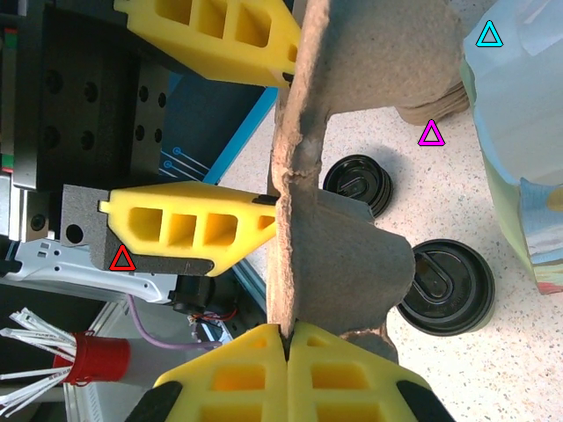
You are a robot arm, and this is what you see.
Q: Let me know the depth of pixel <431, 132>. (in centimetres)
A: 49.9 centimeters
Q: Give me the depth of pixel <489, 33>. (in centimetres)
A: 21.1 centimeters
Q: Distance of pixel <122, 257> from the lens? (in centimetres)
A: 10.8 centimeters
